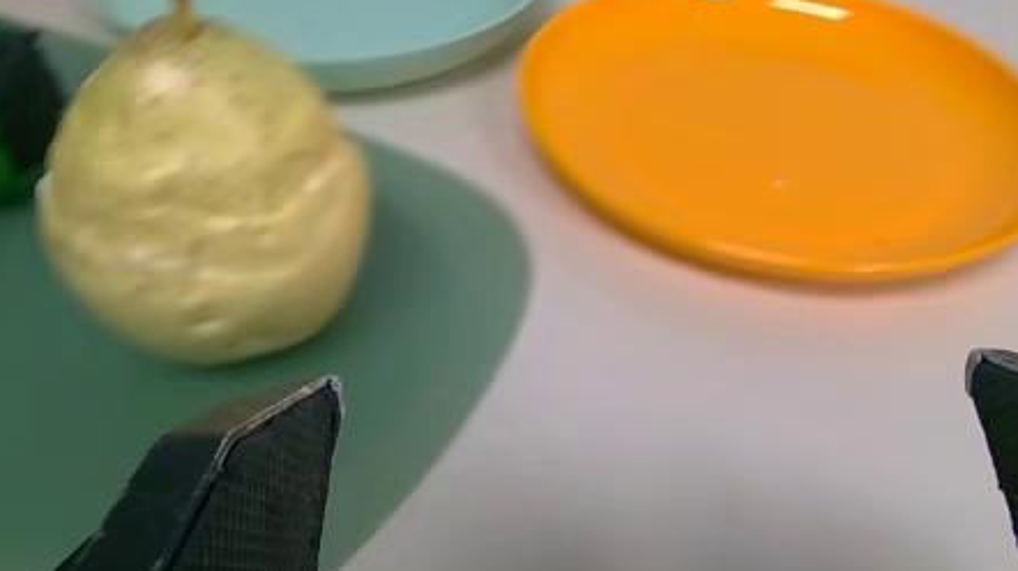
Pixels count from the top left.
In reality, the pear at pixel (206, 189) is 73 mm wide.
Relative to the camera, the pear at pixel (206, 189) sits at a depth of 190 mm.
